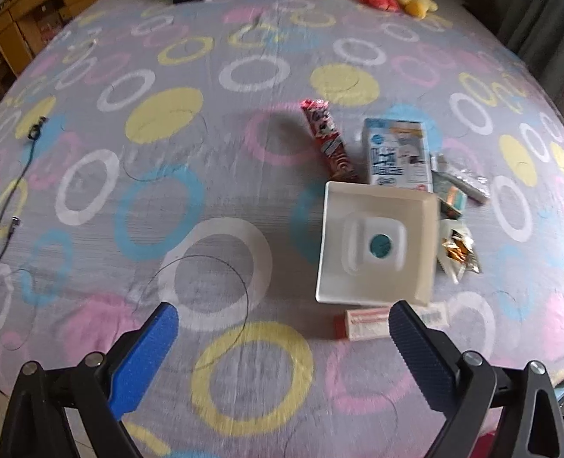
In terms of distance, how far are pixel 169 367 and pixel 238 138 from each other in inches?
9.92

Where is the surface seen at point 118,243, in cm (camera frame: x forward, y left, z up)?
(23.7, 17.0, -1.5)

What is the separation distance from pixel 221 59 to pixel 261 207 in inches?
11.27

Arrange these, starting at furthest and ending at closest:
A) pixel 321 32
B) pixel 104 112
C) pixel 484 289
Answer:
pixel 321 32 > pixel 104 112 > pixel 484 289

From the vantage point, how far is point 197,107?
31.2cm

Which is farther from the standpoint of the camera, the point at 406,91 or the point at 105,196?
the point at 406,91

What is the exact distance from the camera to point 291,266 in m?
0.238

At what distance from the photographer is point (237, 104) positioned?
31.5 cm

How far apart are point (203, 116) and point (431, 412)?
42.8 centimetres

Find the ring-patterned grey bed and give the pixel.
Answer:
[208, 180]

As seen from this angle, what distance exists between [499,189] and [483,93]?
0.278 metres

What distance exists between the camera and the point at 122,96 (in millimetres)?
325

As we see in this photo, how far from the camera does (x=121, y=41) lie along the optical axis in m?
0.409

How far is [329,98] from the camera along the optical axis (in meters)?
0.328

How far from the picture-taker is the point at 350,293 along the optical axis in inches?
8.01

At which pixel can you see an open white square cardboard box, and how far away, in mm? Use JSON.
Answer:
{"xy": [376, 241], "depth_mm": 205}

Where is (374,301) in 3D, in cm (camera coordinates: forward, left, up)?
(19.9, -7.5, -5.9)

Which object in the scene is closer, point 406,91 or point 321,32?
point 406,91

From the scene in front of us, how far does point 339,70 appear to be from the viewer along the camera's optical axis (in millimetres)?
359
